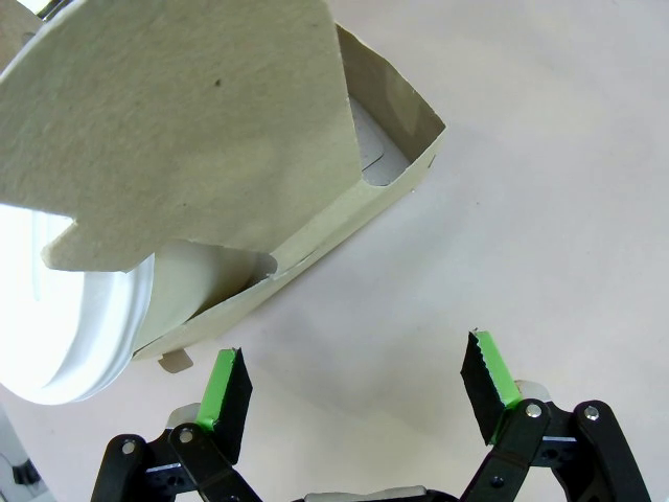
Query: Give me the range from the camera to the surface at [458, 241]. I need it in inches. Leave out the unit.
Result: 9
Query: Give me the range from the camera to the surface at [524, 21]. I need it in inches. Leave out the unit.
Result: 9
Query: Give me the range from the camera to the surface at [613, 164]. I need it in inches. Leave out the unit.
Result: 9
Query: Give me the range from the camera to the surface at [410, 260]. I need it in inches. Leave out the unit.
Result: 9
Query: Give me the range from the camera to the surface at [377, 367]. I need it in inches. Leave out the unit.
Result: 9
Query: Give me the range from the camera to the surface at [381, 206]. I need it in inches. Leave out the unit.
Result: 8
